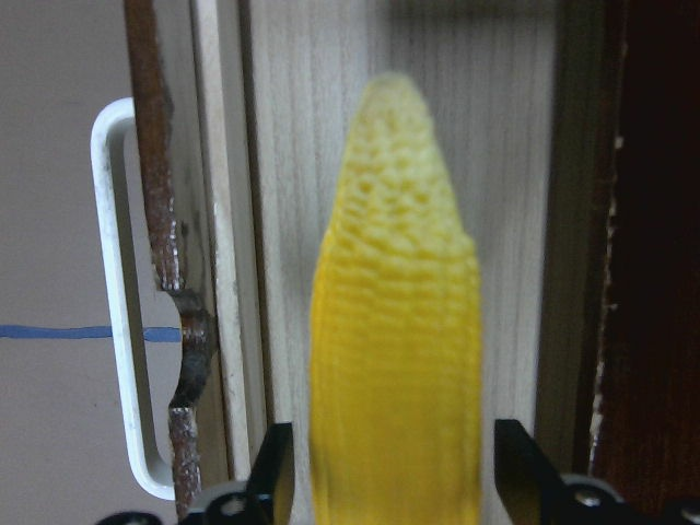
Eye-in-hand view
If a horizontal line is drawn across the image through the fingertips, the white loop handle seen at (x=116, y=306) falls above it.
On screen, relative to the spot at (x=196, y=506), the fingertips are higher.
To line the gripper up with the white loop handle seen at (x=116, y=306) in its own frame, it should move 10.7cm to the left and 3.6cm up.
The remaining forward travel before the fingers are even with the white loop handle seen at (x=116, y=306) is 4.5cm.
